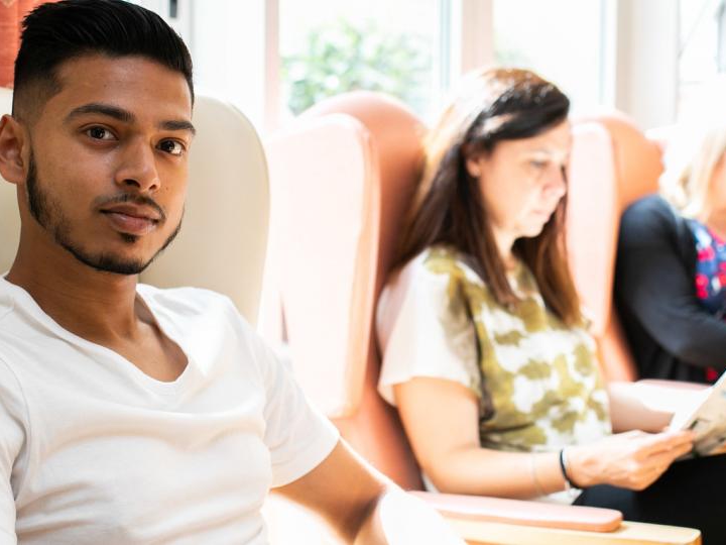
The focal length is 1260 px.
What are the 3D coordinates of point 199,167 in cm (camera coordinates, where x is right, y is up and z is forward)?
(-17, 11, 131)

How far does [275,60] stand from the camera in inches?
82.2

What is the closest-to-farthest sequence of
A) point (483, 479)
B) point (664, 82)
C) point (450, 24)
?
point (483, 479) < point (450, 24) < point (664, 82)

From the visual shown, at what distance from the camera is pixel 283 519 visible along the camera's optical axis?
146 cm

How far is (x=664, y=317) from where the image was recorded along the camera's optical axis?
2369mm

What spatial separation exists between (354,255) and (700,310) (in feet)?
3.39

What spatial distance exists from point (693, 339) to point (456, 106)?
803 mm

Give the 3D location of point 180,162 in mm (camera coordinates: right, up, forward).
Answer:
(-152, 92, 1080)

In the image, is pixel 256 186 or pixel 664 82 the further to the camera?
pixel 664 82

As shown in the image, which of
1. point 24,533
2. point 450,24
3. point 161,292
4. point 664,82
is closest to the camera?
point 24,533

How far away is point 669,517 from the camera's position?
5.27ft

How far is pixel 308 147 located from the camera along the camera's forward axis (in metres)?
1.67

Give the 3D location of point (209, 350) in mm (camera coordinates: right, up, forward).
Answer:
(-138, -70, 1157)

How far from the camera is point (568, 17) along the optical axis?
345cm

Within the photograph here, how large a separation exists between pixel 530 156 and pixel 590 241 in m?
0.63

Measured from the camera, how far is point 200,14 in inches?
80.5

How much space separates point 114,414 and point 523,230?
94 centimetres

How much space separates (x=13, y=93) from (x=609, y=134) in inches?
60.2

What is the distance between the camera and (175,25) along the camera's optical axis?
197 cm

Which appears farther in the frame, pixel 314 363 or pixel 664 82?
pixel 664 82

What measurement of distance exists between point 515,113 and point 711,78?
2.39m

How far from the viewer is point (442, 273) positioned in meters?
1.72

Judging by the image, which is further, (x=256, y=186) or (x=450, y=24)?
(x=450, y=24)
